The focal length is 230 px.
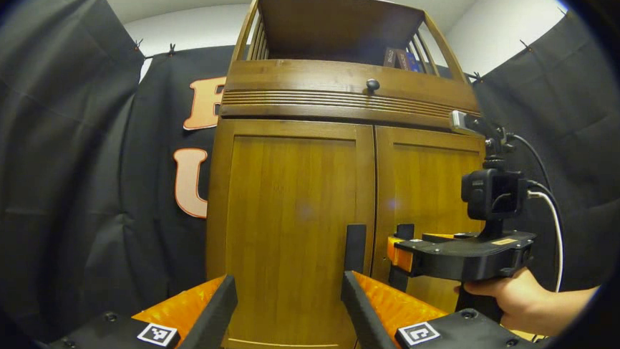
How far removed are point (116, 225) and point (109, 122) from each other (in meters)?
0.52

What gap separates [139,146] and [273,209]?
0.89 metres

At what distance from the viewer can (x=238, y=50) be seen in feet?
1.46

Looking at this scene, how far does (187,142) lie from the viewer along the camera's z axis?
2.889ft

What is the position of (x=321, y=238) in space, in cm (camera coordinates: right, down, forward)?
(1.9, 12.0, 36.2)

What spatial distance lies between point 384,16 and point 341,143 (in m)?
0.65

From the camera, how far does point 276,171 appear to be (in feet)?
1.24

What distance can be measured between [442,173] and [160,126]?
1115 millimetres

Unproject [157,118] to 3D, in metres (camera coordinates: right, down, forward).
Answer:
(-0.724, -0.306, 0.892)

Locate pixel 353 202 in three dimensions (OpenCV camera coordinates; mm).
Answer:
(73, 53, 376)

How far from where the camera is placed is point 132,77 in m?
0.83

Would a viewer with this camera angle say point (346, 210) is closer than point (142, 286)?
Yes

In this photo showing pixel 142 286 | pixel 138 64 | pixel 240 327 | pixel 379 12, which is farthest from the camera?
pixel 138 64

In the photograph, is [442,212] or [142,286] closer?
[442,212]

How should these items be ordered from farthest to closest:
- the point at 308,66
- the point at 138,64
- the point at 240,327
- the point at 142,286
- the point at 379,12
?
1. the point at 138,64
2. the point at 142,286
3. the point at 379,12
4. the point at 308,66
5. the point at 240,327

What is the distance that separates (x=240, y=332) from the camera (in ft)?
1.07

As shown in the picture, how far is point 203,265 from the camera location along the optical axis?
0.86 metres

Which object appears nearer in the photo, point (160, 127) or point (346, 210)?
point (346, 210)

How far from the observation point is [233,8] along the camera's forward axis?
1393mm

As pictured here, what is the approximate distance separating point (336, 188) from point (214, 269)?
0.26 m

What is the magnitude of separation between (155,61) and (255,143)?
1.21m

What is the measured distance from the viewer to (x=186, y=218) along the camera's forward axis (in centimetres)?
86.8

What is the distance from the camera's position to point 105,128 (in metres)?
0.67
